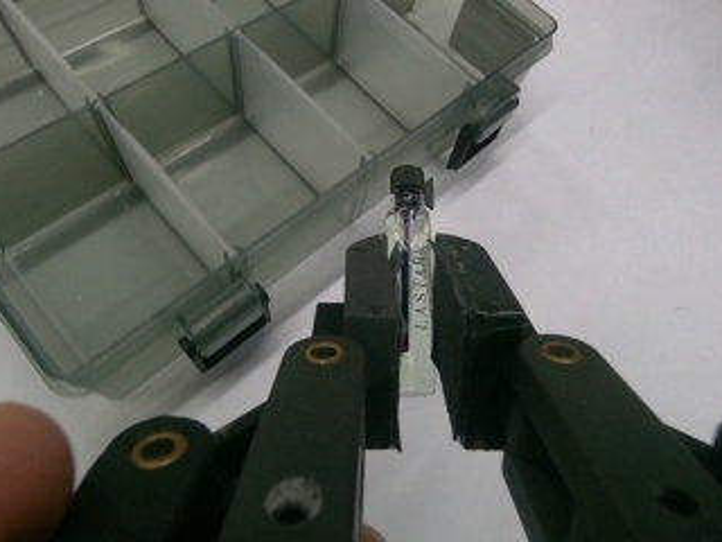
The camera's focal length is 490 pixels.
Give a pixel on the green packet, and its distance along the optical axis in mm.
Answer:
I don't see the green packet anywhere in the frame.
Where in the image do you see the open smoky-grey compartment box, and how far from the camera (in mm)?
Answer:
(109, 226), 167 mm
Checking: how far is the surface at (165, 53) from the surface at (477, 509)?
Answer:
Best guess: 205 mm.
